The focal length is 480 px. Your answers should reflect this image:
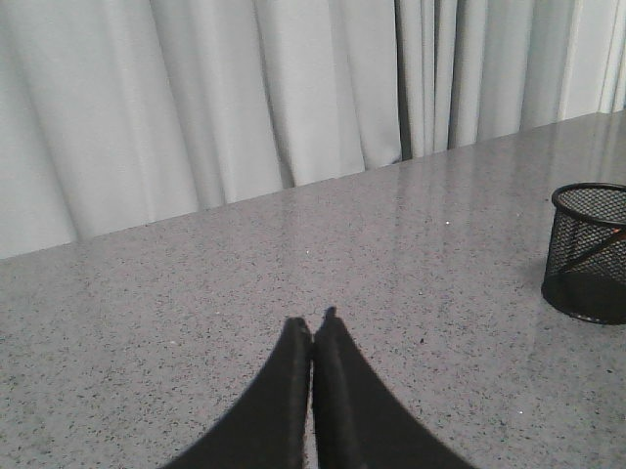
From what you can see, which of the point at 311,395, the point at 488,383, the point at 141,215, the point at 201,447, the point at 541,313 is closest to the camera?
the point at 201,447

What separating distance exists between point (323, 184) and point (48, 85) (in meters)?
0.382

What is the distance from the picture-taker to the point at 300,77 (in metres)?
0.691

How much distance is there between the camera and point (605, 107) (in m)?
1.041

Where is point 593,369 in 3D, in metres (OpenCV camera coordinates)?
(0.208, 0.116, 0.363)

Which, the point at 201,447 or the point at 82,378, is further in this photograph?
the point at 82,378

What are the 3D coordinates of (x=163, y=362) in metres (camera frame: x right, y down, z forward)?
(-0.122, 0.120, 0.395)

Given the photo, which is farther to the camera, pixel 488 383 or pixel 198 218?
pixel 198 218

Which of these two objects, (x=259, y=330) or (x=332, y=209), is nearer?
(x=259, y=330)

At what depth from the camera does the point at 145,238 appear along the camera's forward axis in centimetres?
60.1

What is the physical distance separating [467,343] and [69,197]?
0.500 metres

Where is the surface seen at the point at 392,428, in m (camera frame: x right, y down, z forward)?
(0.011, 0.031, 0.070)

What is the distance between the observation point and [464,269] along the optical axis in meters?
0.503

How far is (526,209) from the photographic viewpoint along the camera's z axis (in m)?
0.627

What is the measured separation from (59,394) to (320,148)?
1.601ft

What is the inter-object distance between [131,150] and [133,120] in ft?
0.130

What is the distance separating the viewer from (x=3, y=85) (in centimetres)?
52.0

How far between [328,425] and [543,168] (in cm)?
77.2

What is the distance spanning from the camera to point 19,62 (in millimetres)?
543

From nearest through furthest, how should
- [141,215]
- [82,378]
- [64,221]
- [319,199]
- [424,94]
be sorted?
[82,378] < [64,221] < [141,215] < [319,199] < [424,94]

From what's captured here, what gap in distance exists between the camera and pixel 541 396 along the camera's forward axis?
0.343 meters

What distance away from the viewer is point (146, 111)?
0.588 metres

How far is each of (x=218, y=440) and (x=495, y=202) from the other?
2.114 feet
